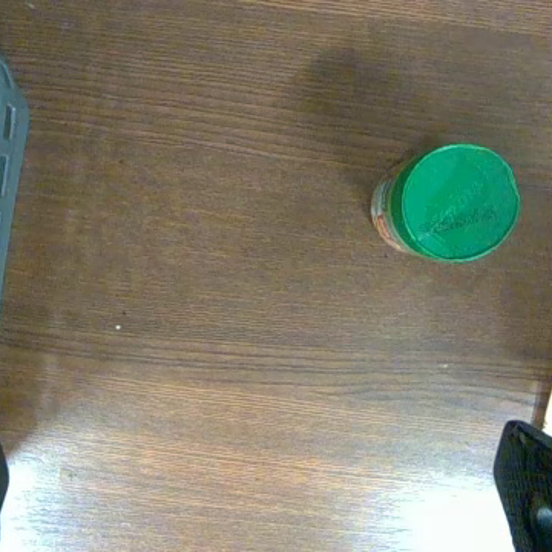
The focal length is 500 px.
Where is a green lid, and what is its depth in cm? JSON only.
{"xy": [456, 193], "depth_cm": 27.7}
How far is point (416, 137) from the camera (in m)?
0.355
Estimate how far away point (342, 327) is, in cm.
37.0
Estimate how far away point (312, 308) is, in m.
0.369
